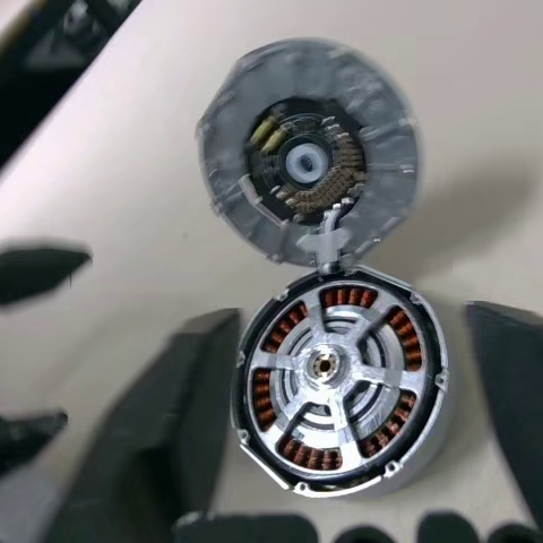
Question: What is the true 3D distance from the lid at 306,130 to the shiny spoked rotor at 344,378 in m? Round it. Just the number.
Answer: 0.10

Question: open gripper how much for the lid in m? Round it. Just the number.
Answer: 0.09

Question: Say the depth of the lid. [m] Round it. Just the number.
Answer: 0.17

